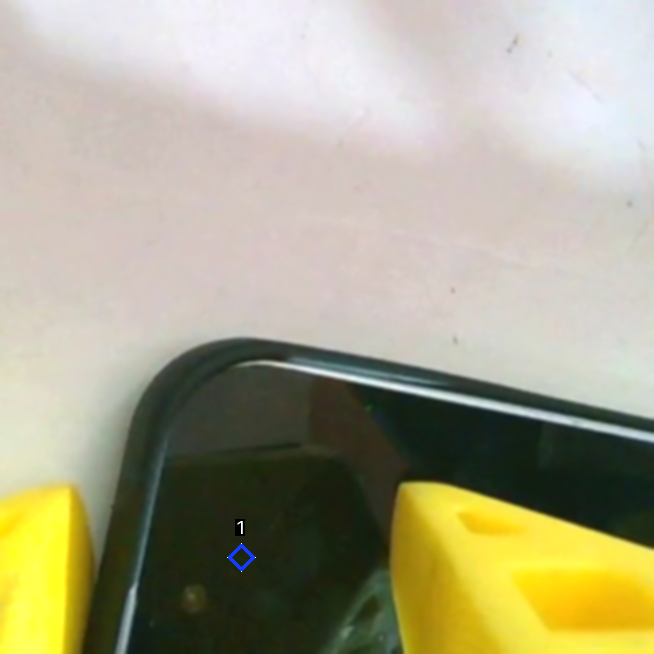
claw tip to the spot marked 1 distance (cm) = 1
